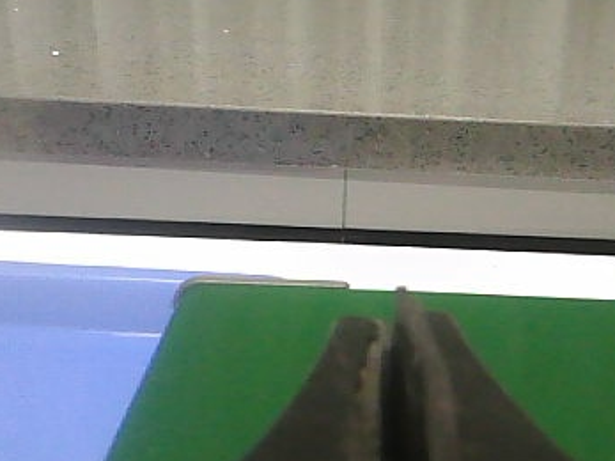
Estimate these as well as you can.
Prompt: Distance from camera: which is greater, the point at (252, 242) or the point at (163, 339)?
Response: Farther: the point at (252, 242)

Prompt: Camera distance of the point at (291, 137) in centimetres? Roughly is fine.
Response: Somewhere near 57cm.

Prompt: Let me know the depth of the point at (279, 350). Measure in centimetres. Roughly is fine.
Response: Estimated at 36cm.

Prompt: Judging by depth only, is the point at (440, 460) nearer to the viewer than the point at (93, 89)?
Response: yes

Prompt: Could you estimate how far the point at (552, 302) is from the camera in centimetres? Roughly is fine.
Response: Approximately 39cm.

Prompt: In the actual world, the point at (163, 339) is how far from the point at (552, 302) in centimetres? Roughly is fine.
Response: Close to 17cm.

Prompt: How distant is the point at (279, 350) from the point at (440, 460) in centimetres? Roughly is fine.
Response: That's roughly 28cm.

